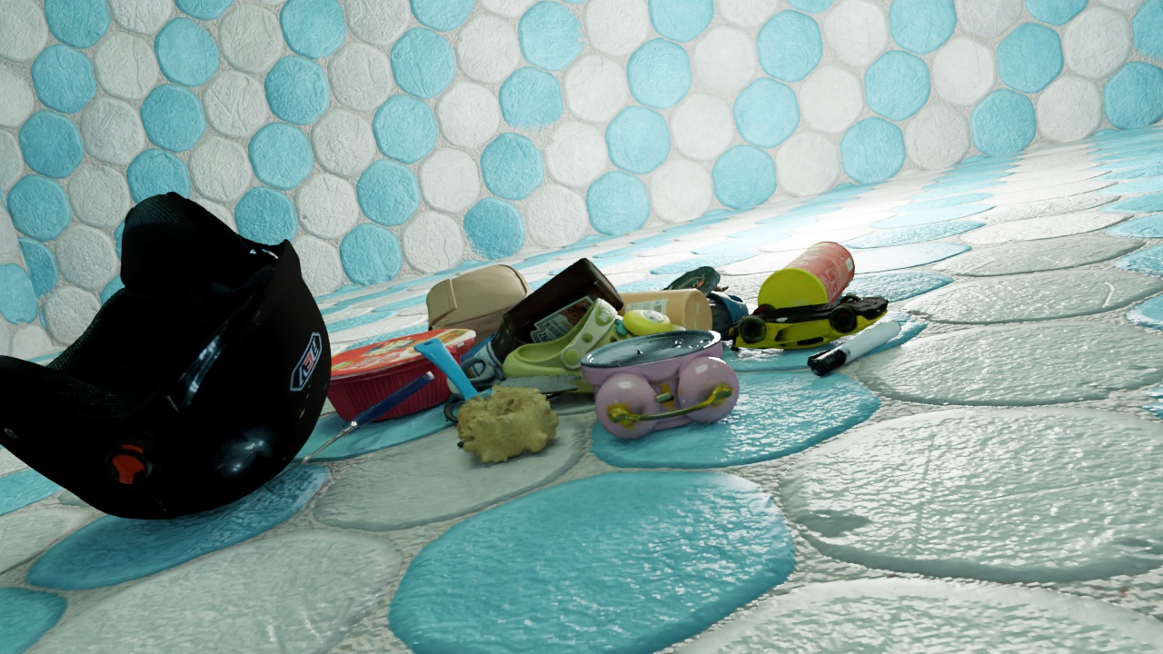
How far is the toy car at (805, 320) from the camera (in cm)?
81.1
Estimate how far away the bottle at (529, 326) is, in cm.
85.1
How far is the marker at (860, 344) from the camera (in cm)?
73.9
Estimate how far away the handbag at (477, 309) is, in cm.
113.4
